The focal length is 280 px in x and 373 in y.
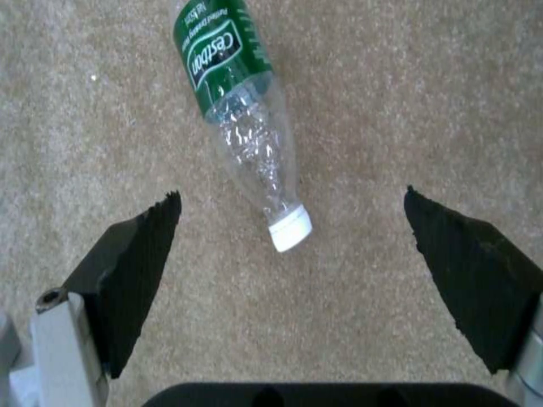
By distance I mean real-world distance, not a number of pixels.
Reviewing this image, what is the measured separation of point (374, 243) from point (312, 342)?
0.086 m

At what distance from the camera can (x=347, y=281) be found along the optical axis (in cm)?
24.8

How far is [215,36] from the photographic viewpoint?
0.197 meters

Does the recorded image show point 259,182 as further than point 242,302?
No

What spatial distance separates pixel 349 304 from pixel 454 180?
4.72 inches

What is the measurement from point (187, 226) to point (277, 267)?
0.089 metres

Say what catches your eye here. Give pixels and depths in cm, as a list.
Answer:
- green label (223,53): 19.7 cm

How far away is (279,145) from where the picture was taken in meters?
0.210

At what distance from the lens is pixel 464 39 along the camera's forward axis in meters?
0.231

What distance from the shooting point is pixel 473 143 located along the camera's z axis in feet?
0.761

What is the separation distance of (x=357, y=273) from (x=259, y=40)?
0.168 metres

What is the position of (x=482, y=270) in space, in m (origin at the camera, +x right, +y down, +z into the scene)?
(0.063, 0.015, 0.083)

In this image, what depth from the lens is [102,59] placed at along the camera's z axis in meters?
0.269

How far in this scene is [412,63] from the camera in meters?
0.237

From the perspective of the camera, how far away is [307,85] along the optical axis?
0.249 m

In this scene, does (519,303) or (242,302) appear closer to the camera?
(519,303)

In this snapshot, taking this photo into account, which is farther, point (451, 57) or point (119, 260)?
point (451, 57)

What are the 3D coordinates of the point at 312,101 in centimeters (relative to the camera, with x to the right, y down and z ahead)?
(3.6, -6.8, 24.8)
